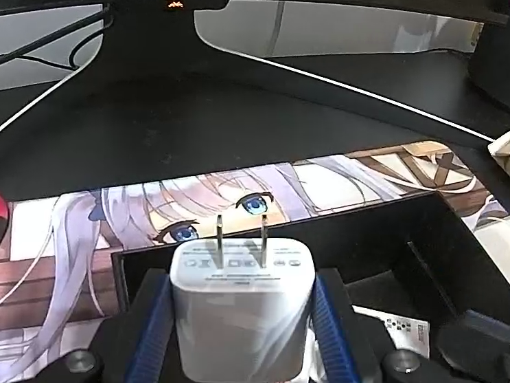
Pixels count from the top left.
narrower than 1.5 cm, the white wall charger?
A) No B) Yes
A)
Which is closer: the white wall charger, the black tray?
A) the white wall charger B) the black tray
A)
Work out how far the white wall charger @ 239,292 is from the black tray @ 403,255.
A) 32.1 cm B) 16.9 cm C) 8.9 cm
B)
